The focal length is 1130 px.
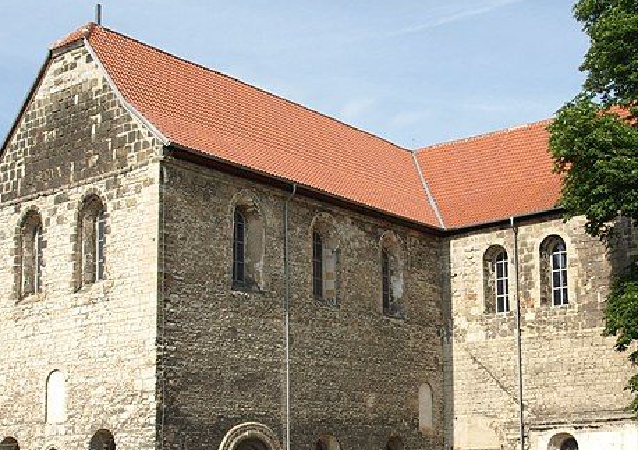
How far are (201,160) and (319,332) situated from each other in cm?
524

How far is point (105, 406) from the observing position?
24.2 meters

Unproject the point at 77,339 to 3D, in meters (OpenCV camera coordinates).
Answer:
(-5.35, 2.54, 25.30)

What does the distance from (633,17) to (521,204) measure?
275 inches

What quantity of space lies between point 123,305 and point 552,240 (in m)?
12.0

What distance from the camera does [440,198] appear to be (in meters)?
33.8

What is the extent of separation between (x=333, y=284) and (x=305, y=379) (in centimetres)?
270

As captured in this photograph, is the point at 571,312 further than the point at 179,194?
Yes

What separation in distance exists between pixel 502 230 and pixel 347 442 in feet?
24.9

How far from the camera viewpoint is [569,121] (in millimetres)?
25837

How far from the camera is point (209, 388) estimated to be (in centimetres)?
2425

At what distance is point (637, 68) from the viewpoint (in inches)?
1022

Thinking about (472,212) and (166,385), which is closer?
(166,385)

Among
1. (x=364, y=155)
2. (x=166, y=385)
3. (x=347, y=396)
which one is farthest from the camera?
(x=364, y=155)

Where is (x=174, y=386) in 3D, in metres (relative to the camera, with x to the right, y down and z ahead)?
(-2.99, 3.36, 23.52)

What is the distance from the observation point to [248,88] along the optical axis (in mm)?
31227

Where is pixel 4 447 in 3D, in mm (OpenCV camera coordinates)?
(-7372, 5245, 26760)

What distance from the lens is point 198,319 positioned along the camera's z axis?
79.9 ft

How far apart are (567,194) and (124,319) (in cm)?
1059

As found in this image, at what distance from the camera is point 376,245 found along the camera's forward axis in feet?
97.4

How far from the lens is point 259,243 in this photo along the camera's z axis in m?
26.2

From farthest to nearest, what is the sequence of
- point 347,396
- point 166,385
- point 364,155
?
point 364,155 → point 347,396 → point 166,385

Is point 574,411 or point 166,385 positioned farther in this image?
point 574,411
